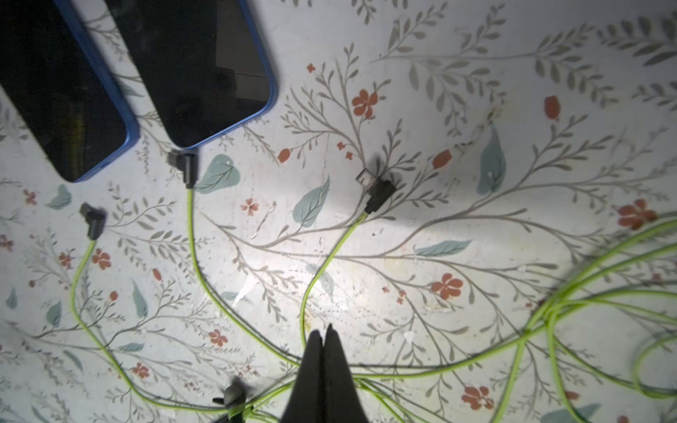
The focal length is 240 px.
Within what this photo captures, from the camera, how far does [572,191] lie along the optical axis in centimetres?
12.3

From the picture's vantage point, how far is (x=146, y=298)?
17.6 centimetres

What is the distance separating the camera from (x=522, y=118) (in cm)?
11.8

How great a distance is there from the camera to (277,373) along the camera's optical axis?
0.577ft

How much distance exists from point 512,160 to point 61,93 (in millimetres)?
262

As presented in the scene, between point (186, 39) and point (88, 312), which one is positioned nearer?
point (186, 39)

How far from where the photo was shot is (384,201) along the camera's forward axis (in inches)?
5.17

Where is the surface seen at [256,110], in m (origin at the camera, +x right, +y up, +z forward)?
(-0.044, 0.050, 0.125)

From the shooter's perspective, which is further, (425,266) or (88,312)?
(88,312)

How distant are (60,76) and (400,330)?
255 millimetres

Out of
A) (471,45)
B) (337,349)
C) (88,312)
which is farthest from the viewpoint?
(88,312)

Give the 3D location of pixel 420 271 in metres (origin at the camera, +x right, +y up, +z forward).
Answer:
(0.047, -0.032, 0.143)

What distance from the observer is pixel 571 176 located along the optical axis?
12.2cm

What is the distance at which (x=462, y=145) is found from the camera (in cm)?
12.4

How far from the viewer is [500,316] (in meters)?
0.14

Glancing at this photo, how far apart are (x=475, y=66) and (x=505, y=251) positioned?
0.09 meters

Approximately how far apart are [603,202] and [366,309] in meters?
0.13

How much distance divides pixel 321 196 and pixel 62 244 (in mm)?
209

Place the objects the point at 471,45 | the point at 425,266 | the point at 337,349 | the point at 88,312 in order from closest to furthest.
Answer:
the point at 337,349, the point at 471,45, the point at 425,266, the point at 88,312

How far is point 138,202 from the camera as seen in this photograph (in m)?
0.16

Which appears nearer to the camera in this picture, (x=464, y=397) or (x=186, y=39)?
(x=186, y=39)

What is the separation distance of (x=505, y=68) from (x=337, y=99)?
3.11 inches

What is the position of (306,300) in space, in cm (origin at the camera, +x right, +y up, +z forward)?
(-2.2, -5.4, 15.8)
